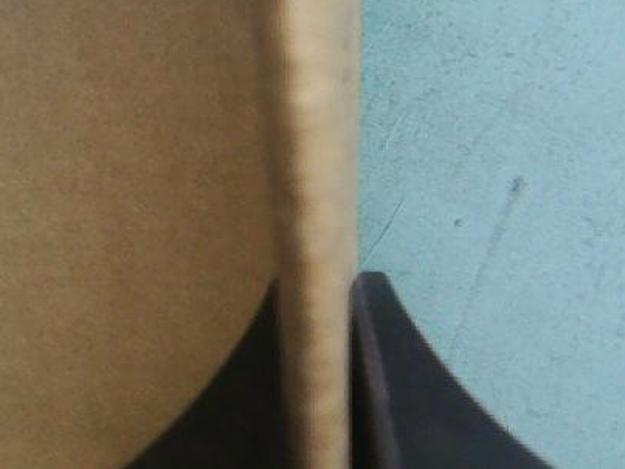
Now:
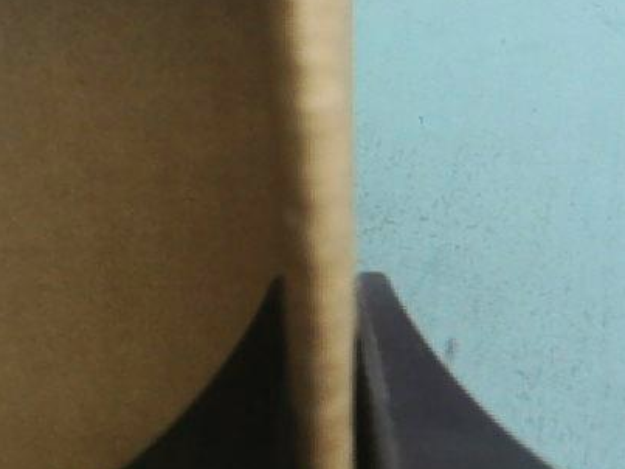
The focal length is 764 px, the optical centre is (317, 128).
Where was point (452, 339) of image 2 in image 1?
[519, 178]
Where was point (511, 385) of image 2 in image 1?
[575, 231]
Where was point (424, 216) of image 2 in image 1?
[509, 52]
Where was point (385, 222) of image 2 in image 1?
[466, 55]
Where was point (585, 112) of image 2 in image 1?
out of view
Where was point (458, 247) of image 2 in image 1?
[542, 88]
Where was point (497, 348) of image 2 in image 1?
[566, 193]
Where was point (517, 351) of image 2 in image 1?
[588, 199]
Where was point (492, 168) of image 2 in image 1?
[595, 8]
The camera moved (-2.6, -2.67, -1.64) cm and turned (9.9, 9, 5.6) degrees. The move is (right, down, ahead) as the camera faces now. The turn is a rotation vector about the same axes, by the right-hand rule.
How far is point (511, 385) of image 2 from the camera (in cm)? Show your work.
Same point in image 1: (575, 231)
Lens distortion: small
With the camera's turn undone = (575, 231) rotated by (-9.9, -9, -5.6) degrees = (469, 343)
Disparity in x = 469 - 511 = -42 px
Pixels from centre = 469 - 317 = 152 px
Depth = (focal length * move right - pixels from centre * move ahead) / disparity = (764 * (-2.6) - 152 * (-1.64)) / (-42) = (-1986.4 - (-249.28)) / (-42) = -1737.12 / (-42) = 41.4 cm
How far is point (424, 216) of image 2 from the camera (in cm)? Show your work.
Same point in image 1: (509, 52)
Lens distortion: small
With the camera's turn undone = (509, 52) rotated by (-9.9, -9, -5.6) degrees = (383, 173)
Disparity in y = 173 - 216 = -43 px
Pixels from centre = 173 - 128 = 45 px
Depth = (focal length * move down - pixels from centre * move ahead) / disparity = (764 * (-2.67) - 45 * (-1.64)) / (-43) = (-2039.88 - (-73.8)) / (-43) = -1966.08 / (-43) = 45.7 cm
